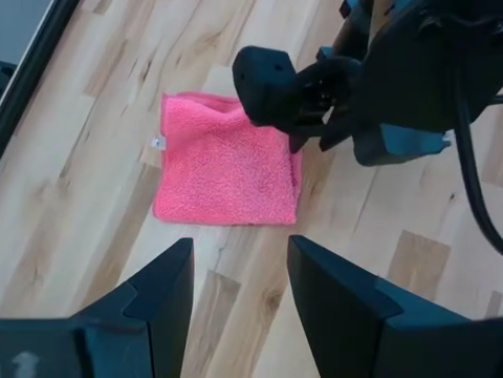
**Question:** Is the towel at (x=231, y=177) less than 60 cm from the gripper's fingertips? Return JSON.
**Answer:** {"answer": true}

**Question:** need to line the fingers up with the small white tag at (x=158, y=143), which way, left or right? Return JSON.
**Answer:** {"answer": "left"}

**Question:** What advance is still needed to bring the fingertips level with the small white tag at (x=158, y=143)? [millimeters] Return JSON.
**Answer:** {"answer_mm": 313}

